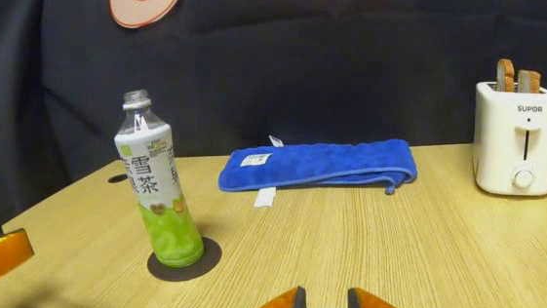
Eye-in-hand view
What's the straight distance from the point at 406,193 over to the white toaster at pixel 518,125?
21.7 cm

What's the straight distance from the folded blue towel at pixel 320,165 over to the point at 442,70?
34.3 cm

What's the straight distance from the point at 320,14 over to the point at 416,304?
59.9 cm

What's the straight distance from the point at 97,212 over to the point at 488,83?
83.5 cm

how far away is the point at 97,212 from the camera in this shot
53.6 cm

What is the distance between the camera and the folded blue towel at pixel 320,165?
55.9 cm

